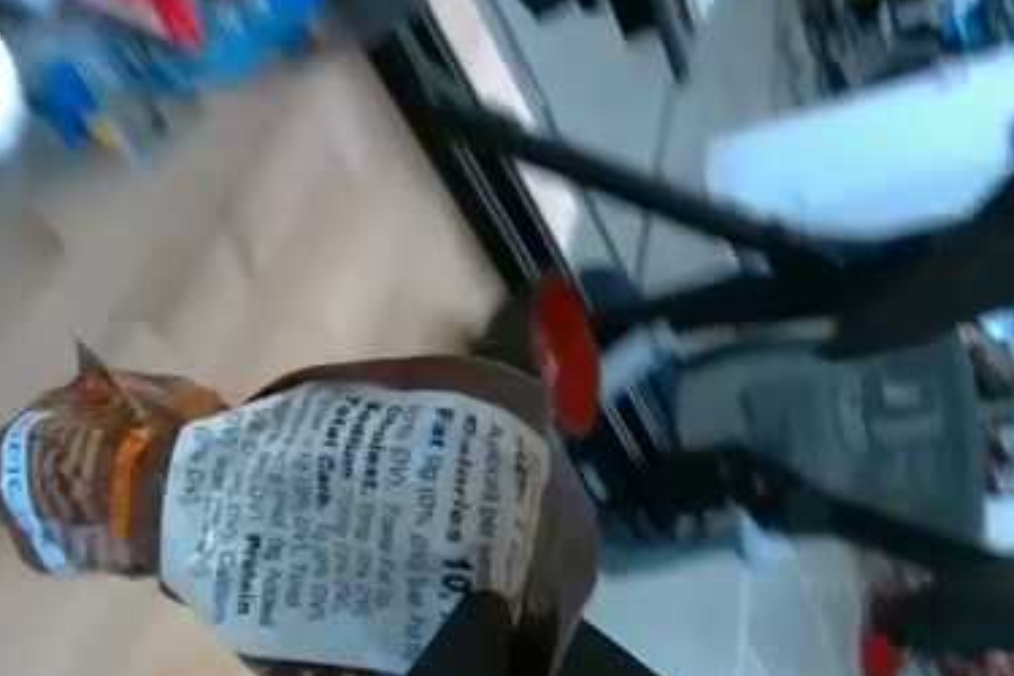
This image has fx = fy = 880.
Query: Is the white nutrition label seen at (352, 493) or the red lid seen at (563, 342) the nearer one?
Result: The white nutrition label is nearer the lens.
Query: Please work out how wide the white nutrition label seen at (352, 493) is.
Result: Somewhere near 40 millimetres.
